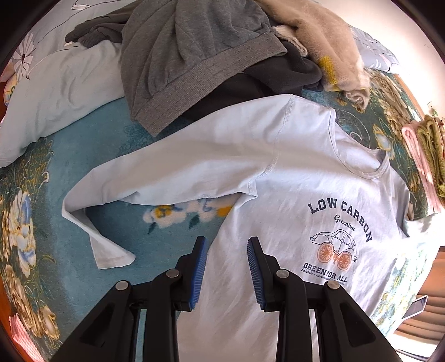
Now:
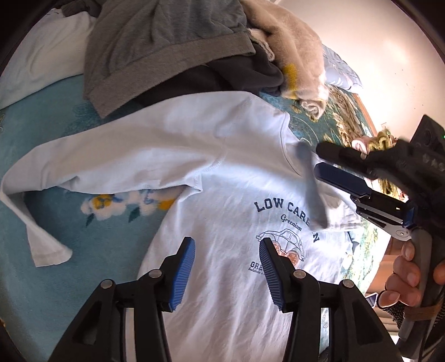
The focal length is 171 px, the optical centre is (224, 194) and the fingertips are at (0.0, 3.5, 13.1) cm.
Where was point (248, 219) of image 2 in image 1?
[302, 221]
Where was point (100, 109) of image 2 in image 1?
[150, 128]
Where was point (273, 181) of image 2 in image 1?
[326, 182]
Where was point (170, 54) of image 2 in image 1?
[205, 69]
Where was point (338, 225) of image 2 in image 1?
[393, 222]
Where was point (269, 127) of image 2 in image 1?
[316, 126]
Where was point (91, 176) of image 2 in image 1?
[150, 190]
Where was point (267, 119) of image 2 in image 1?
[313, 118]
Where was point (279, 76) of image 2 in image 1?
[316, 72]
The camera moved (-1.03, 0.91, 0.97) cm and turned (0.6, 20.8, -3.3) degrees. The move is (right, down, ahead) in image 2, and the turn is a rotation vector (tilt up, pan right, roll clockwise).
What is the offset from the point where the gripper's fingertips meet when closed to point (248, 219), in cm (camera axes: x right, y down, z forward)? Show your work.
Same point in image 1: (302, 221)
Lens distortion: too large to triangulate
Depth ≈ 22.1 cm
Right of the camera = (x - centre x) · depth / focal length = (248 - 224) · 22.1 / 171 = 3.1 cm
Down from the camera = (y - centre y) · depth / focal length = (219 - 194) · 22.1 / 171 = 3.2 cm
Offset = (right, down, depth) - fingertips = (3.1, 3.2, 22.1) - (0.0, 3.5, 13.1) = (3.1, -0.3, 9.0) cm
Between the fingers? no
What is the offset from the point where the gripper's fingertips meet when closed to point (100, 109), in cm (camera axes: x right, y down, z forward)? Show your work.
Same point in image 1: (150, 128)
Lens distortion: too large to triangulate
Depth ≈ 15.0 cm
Right of the camera ≈ -15.2 cm
Down from the camera ≈ -10.5 cm
Offset = (right, down, depth) - fingertips = (-15.2, -10.5, 15.0) - (0.0, 3.5, 13.1) = (-15.2, -14.0, 1.9) cm
Between the fingers? no
